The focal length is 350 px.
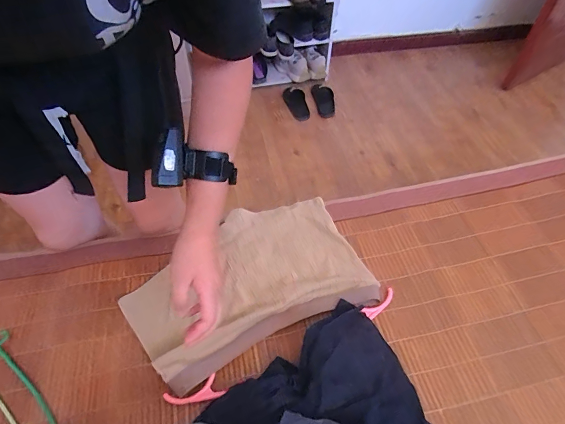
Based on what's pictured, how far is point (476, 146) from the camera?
1676 mm

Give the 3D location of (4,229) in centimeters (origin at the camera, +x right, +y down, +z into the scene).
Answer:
(-105.4, 6.6, 134.3)

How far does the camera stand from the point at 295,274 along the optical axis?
2.152 feet

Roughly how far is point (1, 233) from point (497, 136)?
2.21m

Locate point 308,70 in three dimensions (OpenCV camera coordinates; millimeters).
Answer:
(144, -773, 1926)

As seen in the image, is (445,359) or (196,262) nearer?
(196,262)

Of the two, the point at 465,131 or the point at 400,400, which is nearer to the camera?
the point at 400,400

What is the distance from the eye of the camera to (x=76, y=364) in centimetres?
56.7

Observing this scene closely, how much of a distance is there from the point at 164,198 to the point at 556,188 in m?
0.85

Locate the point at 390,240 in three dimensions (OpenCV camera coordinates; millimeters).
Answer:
(218, 57, 715)

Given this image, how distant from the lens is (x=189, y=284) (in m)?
0.42

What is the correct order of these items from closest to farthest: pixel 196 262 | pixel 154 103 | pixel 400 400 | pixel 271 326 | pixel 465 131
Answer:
pixel 196 262 < pixel 400 400 < pixel 154 103 < pixel 271 326 < pixel 465 131

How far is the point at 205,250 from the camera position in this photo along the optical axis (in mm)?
438

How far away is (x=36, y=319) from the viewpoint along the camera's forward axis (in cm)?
61.6

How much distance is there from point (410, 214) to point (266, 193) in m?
0.81

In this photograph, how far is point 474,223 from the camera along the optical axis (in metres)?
0.73

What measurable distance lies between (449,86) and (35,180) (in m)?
2.05

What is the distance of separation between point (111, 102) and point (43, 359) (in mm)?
424

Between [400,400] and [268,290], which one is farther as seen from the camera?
[268,290]

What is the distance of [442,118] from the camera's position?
180.6 centimetres

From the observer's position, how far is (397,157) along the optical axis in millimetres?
1607

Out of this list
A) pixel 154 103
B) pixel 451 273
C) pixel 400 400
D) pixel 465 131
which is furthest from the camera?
pixel 465 131

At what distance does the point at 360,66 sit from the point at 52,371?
2052mm
